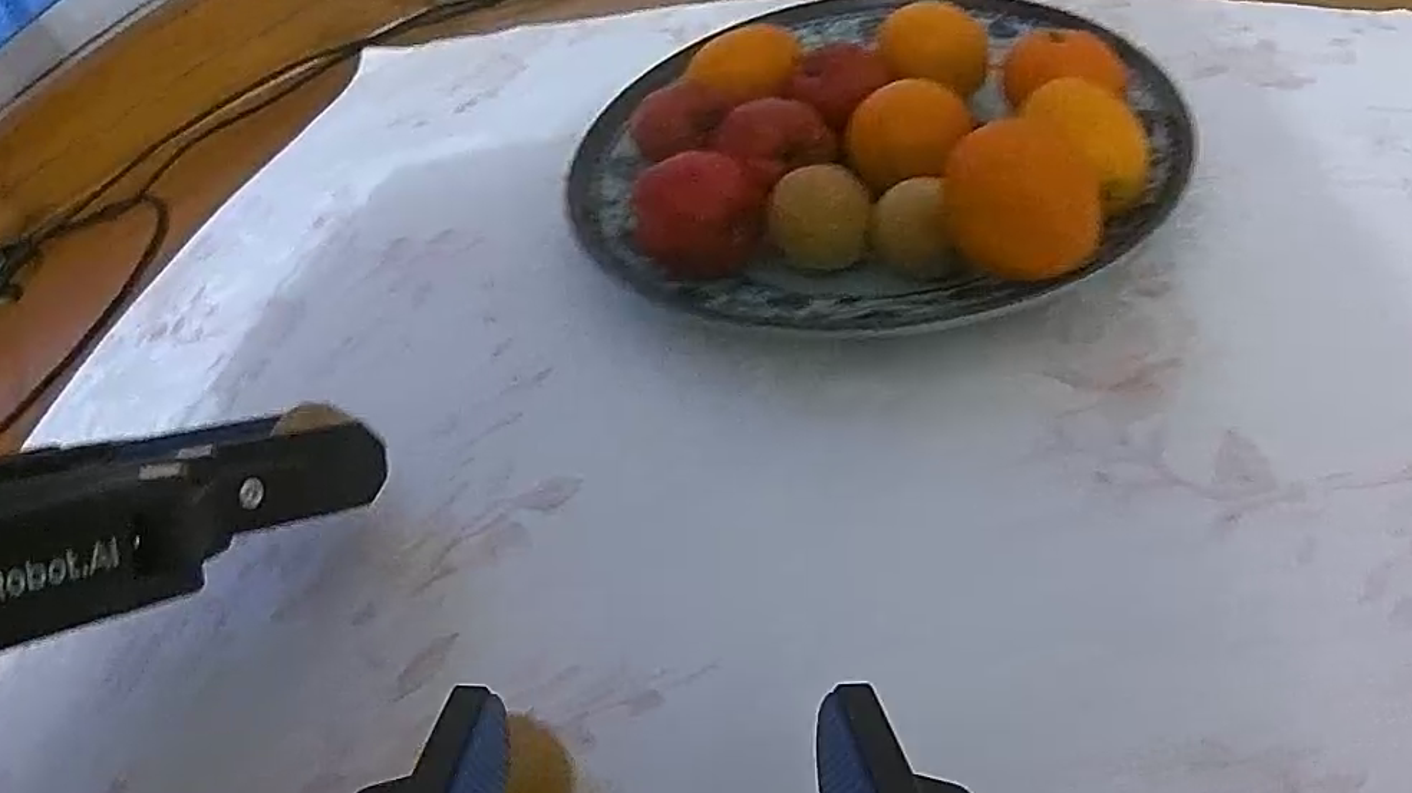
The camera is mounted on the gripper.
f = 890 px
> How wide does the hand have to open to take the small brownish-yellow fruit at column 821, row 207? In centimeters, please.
The small brownish-yellow fruit at column 821, row 207: about 2 cm.
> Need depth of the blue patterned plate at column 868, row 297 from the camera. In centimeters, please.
It's about 20 cm away.
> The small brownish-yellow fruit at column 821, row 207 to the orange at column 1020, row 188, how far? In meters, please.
I get 0.05 m.
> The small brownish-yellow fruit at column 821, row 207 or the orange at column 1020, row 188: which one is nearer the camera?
The orange is nearer the lens.
